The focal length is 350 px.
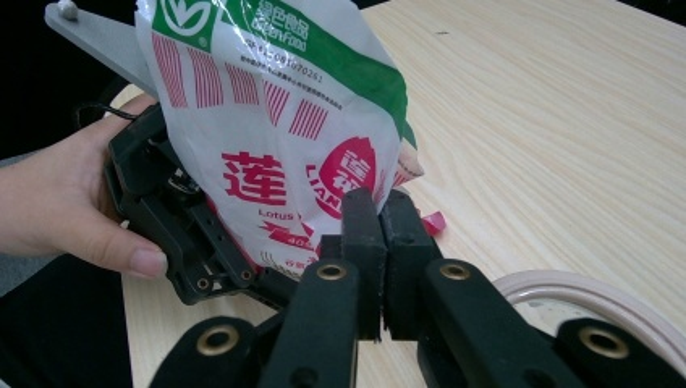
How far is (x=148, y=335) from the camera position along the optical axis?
8.53 inches

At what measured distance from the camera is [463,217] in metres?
0.251

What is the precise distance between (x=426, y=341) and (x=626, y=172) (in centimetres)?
27.8

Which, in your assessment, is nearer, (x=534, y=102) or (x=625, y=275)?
(x=625, y=275)

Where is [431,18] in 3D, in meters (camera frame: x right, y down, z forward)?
(0.110, -0.217, 0.430)

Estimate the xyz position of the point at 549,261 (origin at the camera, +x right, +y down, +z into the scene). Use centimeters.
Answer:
(13.5, 4.3, 22.7)

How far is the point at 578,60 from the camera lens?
356mm

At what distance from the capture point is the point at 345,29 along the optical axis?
0.308ft

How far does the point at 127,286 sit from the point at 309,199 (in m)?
0.196

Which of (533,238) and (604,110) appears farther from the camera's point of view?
(604,110)

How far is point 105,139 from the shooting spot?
186 mm

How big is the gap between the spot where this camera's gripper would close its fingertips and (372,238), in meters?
0.033

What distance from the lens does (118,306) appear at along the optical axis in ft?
0.966

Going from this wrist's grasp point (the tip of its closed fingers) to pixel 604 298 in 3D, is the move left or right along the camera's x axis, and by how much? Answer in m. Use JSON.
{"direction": "right", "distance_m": 0.081}

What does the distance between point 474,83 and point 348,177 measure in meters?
0.292

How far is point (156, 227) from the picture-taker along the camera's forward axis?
16.7 centimetres

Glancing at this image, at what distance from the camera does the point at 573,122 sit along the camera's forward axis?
0.302m

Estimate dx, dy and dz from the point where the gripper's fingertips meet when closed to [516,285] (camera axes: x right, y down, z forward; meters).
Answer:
(0.053, 0.024, 0.012)

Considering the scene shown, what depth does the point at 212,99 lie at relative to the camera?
9.6 cm

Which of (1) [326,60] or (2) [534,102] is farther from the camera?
(2) [534,102]

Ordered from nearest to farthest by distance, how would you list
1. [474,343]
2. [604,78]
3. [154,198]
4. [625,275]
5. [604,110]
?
[474,343]
[154,198]
[625,275]
[604,110]
[604,78]

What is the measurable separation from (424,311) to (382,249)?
1.6cm

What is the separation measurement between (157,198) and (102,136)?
0.054 m

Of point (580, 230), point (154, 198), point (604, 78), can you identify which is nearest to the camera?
point (154, 198)

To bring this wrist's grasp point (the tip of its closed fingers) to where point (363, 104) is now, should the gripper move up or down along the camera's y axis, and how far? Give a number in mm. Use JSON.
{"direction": "up", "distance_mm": 34}

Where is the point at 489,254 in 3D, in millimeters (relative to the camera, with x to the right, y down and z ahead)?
(98, 40, 232)

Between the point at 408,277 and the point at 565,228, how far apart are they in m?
0.213
